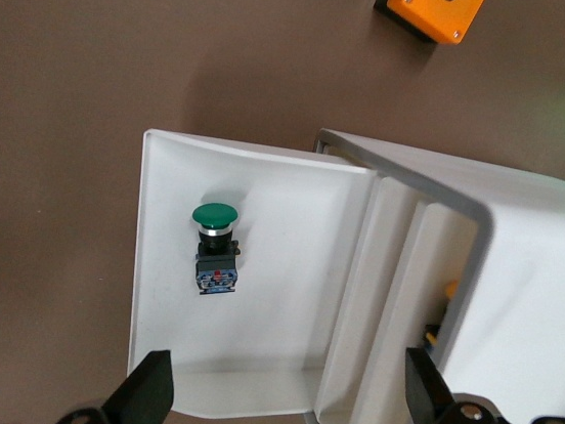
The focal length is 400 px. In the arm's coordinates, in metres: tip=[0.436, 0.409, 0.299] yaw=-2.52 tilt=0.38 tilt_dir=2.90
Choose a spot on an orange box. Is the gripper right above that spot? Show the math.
Orange box: pixel (434, 0)
Where the gripper would land: (238, 183)
Gap right in the picture: about 0.196 m
Gap up in the picture: about 0.156 m
Picture right, in the arm's axes = (cos(yaw), sin(yaw)) = (cos(-2.52), sin(-2.52)) = (-0.813, -0.582)
Picture up, in the arm's axes = (-sin(yaw), cos(yaw)) = (0.582, -0.813)
Move = gap right * picture right + gap up * picture up = 0.196 * (-0.813, -0.582) + 0.156 * (0.582, -0.813) = (-0.069, -0.241) m
New position = tip + move = (0.436, 0.409) + (-0.069, -0.241) = (0.367, 0.168) m
Length of the move = sqrt((-0.069)^2 + (-0.241)^2) = 0.251 m
Lined up (within 0.02 m)? 0.251 >= 0.02, so no
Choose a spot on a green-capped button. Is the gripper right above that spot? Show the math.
Green-capped button: pixel (212, 215)
Where the gripper would land: (238, 183)
Gap right in the picture: about -0.026 m
Gap up in the picture: about -0.019 m
Picture right, in the arm's axes = (cos(yaw), sin(yaw)) = (cos(-2.52), sin(-2.52)) = (-0.813, -0.582)
Picture up, in the arm's axes = (-sin(yaw), cos(yaw)) = (0.582, -0.813)
Move = gap right * picture right + gap up * picture up = -0.026 * (-0.813, -0.582) + (-0.019) * (0.582, -0.813) = (0.010, 0.031) m
New position = tip + move = (0.436, 0.409) + (0.010, 0.031) = (0.446, 0.440) m
Length of the move = sqrt(0.010^2 + 0.031^2) = 0.033 m
Lined up (within 0.02 m)? 0.033 >= 0.02, so no
